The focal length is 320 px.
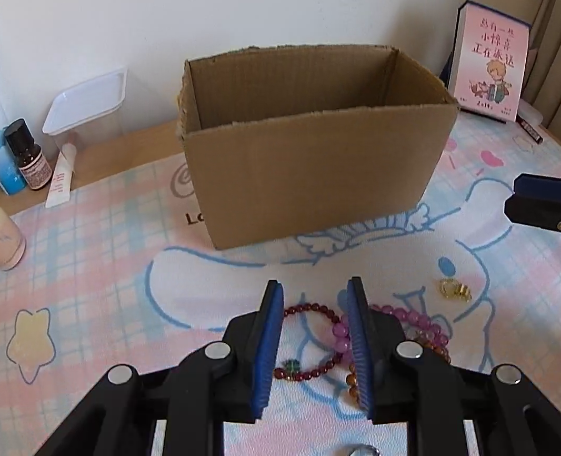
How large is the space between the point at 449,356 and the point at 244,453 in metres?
0.152

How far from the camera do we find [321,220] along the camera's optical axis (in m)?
0.249

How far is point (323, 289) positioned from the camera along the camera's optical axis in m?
0.231

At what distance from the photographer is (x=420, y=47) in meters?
0.425

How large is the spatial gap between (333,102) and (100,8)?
27.1cm

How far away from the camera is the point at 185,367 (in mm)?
75

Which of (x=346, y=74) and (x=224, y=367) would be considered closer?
(x=224, y=367)

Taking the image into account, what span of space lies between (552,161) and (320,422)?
439 millimetres

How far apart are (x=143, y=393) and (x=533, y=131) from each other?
20.71 inches

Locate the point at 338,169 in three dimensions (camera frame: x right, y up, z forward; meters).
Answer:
(0.037, 0.038, 0.204)

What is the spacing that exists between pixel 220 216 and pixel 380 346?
0.519 feet

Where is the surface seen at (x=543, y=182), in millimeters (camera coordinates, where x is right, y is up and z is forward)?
(169, 28, 157)

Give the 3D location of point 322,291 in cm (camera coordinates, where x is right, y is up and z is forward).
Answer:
(3.0, -4.6, 23.0)

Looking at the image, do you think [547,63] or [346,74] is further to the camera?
[547,63]

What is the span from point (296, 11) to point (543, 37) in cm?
50.4

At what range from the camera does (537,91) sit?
1.450ft

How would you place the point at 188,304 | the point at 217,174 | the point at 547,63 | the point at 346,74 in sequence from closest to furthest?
the point at 217,174 < the point at 188,304 < the point at 346,74 < the point at 547,63

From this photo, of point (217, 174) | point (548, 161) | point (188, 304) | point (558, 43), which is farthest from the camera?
point (558, 43)

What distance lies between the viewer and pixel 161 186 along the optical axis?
29.6cm

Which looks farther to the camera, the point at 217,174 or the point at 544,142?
the point at 544,142

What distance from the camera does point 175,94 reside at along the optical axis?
0.363 meters

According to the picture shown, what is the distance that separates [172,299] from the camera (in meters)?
0.226

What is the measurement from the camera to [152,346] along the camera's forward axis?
20.4 centimetres
